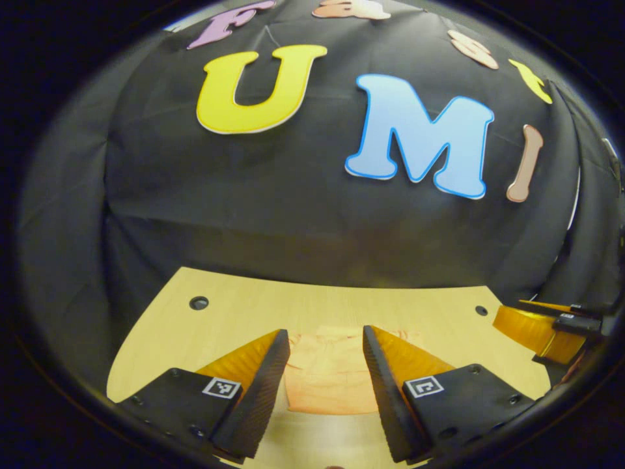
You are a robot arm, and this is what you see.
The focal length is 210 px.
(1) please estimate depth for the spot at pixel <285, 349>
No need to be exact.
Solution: Roughly 124mm from the viewpoint.
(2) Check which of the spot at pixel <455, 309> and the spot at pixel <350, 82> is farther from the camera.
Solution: The spot at pixel <455, 309> is farther.
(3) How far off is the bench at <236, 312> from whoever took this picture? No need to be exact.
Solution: That's 505mm.
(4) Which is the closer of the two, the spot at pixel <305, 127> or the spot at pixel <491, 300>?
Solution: I'd say the spot at pixel <305, 127>.
